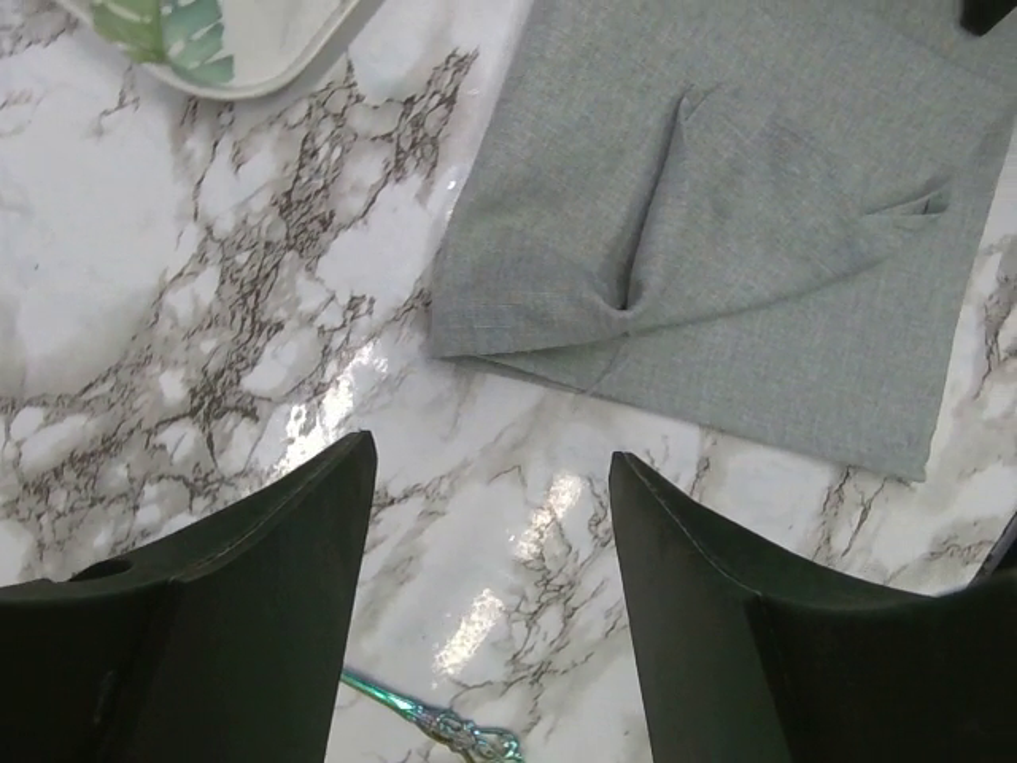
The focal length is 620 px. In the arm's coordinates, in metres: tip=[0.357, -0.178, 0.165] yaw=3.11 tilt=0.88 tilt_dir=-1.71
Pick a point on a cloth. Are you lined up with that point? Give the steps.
Cloth: at (719, 221)
Where the gripper would land if it went straight down: (460, 428)
Gap right in the image: about 0.126 m
Gap up in the image: about 0.100 m
Image right, in the arm's axes = (cos(yaw), sin(yaw)) = (cos(3.11), sin(3.11)) = (-1.000, 0.032)
Image up, in the arm's axes = (-sin(yaw), cos(yaw)) = (-0.032, -1.000)
Move = gap right * image right + gap up * image up = 0.126 * (-1.000, 0.032) + 0.100 * (-0.032, -1.000) = (-0.129, -0.096) m
Goal = tip + move = (0.357, -0.178) + (-0.129, -0.096) = (0.228, -0.274) m
Distance to move = sqrt((-0.129)^2 + (-0.096)^2) = 0.161 m
Lined up (within 0.02 m)? 0.161 >= 0.02, so no
